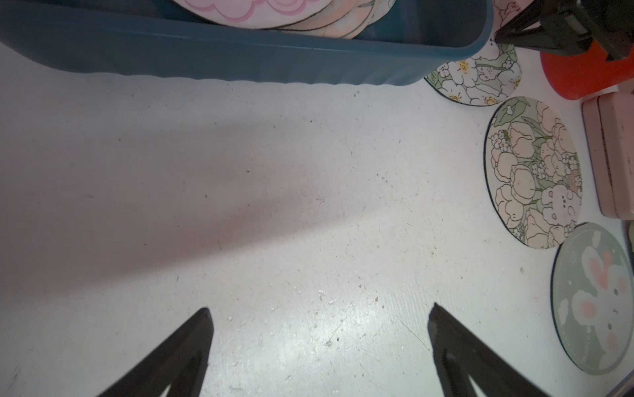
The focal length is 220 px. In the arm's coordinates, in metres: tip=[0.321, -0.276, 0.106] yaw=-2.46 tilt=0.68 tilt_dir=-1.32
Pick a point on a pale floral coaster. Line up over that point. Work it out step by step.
Pale floral coaster: at (531, 160)
Going straight down, the gripper lands at: (282, 276)
Error right in the picture ≈ 0.312 m
Error up in the picture ≈ 0.114 m
Picture right, in the arm's axes = (cos(yaw), sin(yaw)) = (cos(-2.46), sin(-2.46)) = (-0.777, -0.630)
Picture up, in the arm's axes = (-sin(yaw), cos(yaw)) = (0.630, -0.777)
Move = error right * picture right + error up * picture up = 0.312 * (-0.777, -0.630) + 0.114 * (0.630, -0.777) = (-0.171, -0.285) m
Goal = tip + move = (0.321, -0.276) + (-0.171, -0.285) = (0.150, -0.561) m
Length of the move = sqrt((-0.171)^2 + (-0.285)^2) = 0.332 m
Lined up to begin with (within 0.02 m)? 0.332 >= 0.02, so no
